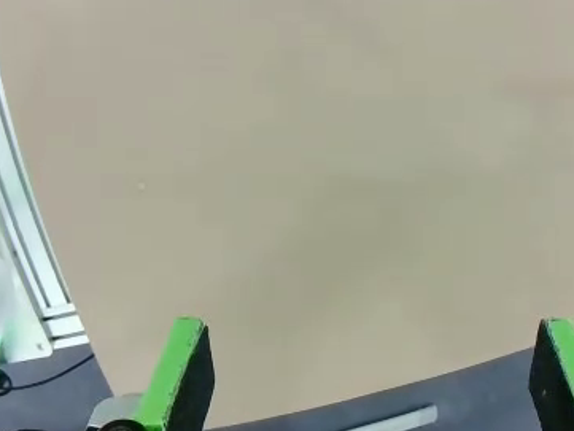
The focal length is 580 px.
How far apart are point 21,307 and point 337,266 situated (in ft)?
1.355

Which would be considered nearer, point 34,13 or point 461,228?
point 34,13

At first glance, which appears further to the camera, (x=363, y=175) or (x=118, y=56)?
(x=363, y=175)

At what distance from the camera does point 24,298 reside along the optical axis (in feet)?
2.203

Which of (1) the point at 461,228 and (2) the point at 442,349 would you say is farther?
(2) the point at 442,349

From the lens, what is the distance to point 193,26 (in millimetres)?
457

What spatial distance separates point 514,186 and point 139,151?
1.162ft

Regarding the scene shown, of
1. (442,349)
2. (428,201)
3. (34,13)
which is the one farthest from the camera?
(442,349)

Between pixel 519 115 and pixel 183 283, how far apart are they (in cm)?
35.5

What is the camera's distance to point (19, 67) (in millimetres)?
456

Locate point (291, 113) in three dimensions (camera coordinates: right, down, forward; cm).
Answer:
(0.3, -8.7, 49.0)

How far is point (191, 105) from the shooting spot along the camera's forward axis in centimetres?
48.1

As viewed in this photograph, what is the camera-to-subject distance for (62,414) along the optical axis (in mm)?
1650

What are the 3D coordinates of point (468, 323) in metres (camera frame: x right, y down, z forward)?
(0.190, 0.117, 0.584)

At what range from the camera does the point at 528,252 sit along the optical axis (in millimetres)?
560

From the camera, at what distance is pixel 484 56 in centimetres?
48.3

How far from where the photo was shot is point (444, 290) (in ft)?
1.857

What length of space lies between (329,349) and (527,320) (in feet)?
0.725

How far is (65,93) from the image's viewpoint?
0.468 metres

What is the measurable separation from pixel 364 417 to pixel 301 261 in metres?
1.364

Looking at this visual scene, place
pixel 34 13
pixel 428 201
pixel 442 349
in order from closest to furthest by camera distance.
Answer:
1. pixel 34 13
2. pixel 428 201
3. pixel 442 349

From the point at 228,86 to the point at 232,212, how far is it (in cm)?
11.3

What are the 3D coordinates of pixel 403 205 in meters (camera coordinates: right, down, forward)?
(0.108, -0.009, 0.529)
